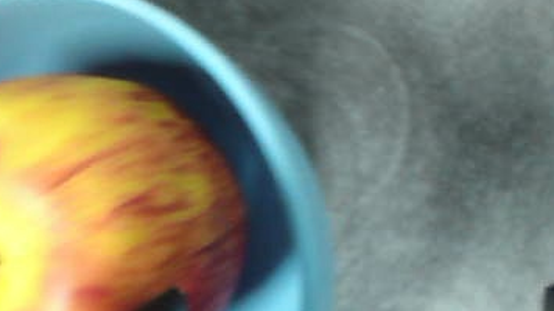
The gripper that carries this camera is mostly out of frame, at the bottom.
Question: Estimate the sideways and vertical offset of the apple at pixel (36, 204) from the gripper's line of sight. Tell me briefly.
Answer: Slide 5.8 cm to the left and 1.7 cm up.

